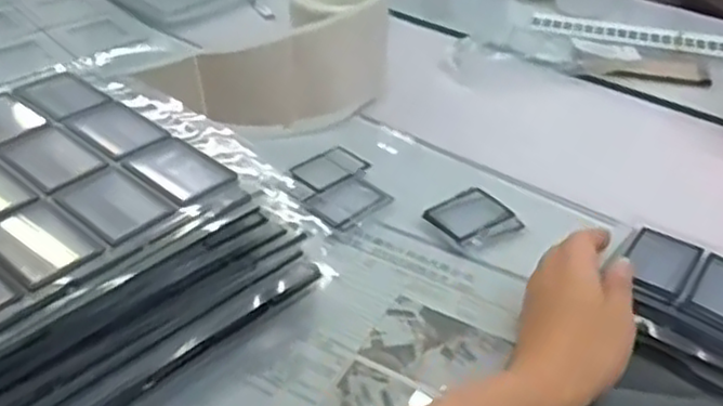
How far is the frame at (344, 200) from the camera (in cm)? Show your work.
Edges: (307, 206), (390, 198)
True size ≈ 6.7 cm
Apparent size = sqrt((390 - 307)^2 + (206 - 198)^2) = 83 px
Focal length ≈ 740 px
Distance = focal length * true size / apparent size = 740 * 6.7 / 83 = 59.7 cm
